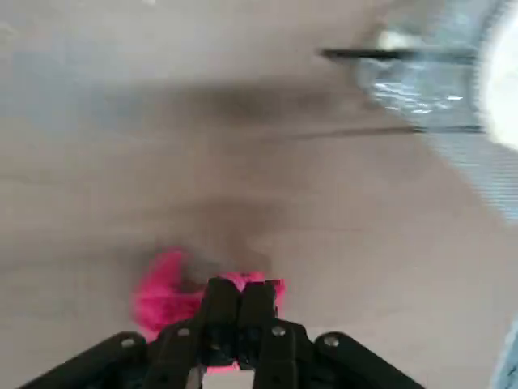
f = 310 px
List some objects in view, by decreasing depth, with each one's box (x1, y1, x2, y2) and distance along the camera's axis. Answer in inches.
clear plastic bag: [358, 0, 518, 221]; 10.9 in
white round object: [478, 0, 518, 151]; 10.4 in

